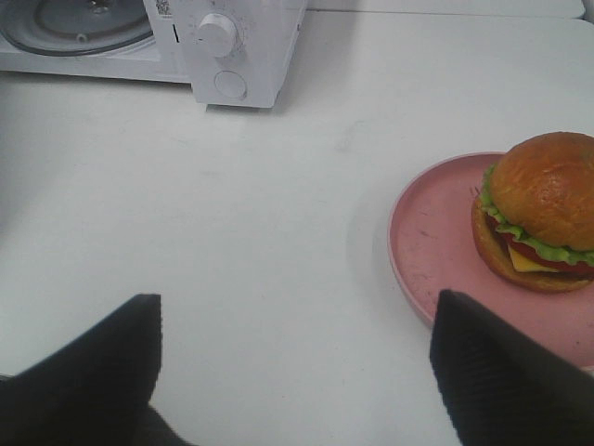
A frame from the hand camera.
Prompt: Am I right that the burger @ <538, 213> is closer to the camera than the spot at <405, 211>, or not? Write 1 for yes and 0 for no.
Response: 1

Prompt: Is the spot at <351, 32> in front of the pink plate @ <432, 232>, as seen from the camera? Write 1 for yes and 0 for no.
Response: 0

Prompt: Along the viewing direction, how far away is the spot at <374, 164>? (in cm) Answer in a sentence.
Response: In camera coordinates, the spot at <374, 164> has a depth of 48 centimeters.

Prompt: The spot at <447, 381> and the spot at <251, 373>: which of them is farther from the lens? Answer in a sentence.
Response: Between the spot at <447, 381> and the spot at <251, 373>, the greater distance from the camera belongs to the spot at <251, 373>.

